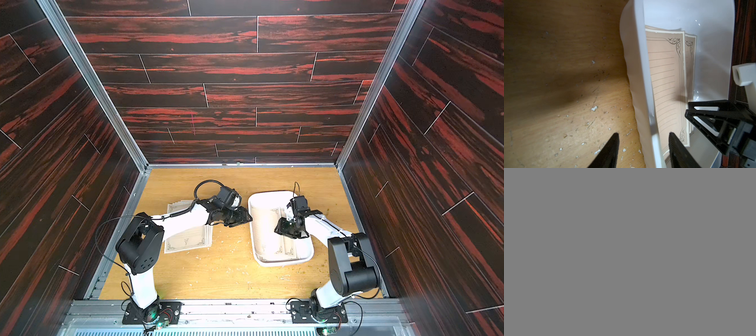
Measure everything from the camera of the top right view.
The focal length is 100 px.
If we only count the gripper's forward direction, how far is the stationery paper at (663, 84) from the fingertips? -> approx. 0.110 meters
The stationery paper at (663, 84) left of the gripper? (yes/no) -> no
